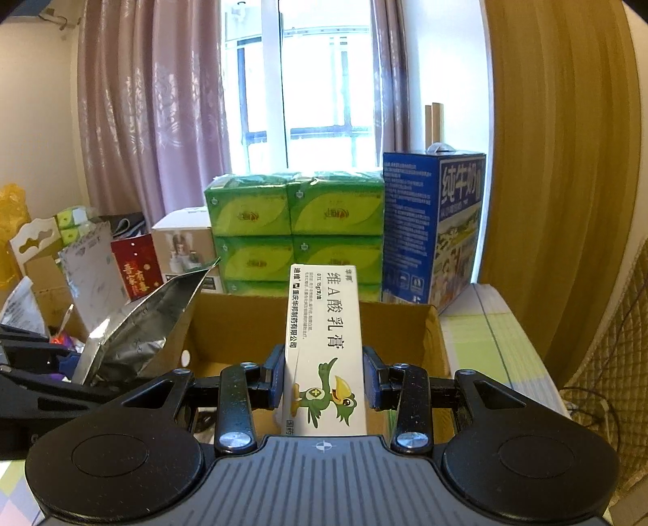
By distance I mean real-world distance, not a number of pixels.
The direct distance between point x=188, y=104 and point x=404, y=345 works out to 1.441 m.
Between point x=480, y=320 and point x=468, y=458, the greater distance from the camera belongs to point x=480, y=320.
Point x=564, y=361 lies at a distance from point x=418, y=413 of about 0.980 m.
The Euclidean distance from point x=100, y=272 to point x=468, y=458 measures 1.398 m.
